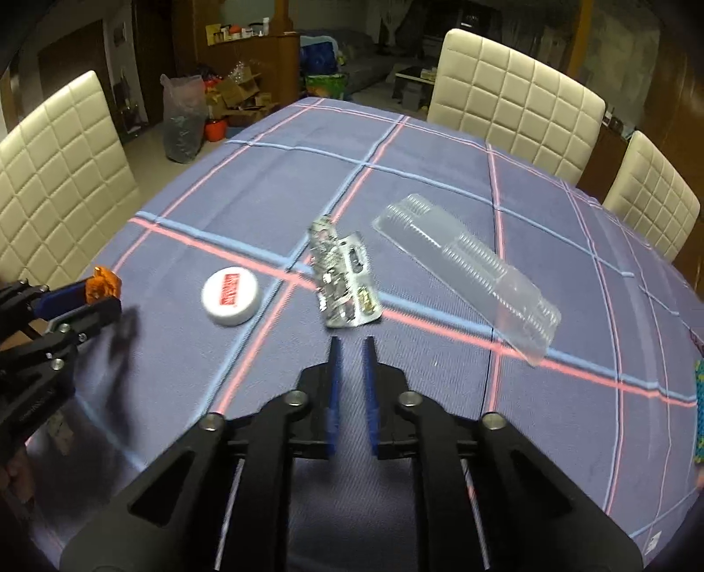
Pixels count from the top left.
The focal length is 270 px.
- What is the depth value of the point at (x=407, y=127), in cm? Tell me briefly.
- The depth of the point at (x=407, y=127) is 36.5 centimetres.
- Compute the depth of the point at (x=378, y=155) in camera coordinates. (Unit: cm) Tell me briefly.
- The distance from the camera to the point at (x=378, y=155) is 29.5 centimetres.
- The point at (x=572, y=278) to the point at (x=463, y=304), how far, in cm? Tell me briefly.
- Taking depth into account, the point at (x=572, y=278) and the point at (x=463, y=304) are 15.0 centimetres apart.
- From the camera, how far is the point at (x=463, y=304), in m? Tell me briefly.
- The point at (x=463, y=304) lies at roughly 0.182 metres from the camera.
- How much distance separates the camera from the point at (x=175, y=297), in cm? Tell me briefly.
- Relative to the camera, the point at (x=175, y=297) sits at a depth of 16.6 centimetres.
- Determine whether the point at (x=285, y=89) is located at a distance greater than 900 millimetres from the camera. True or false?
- True.
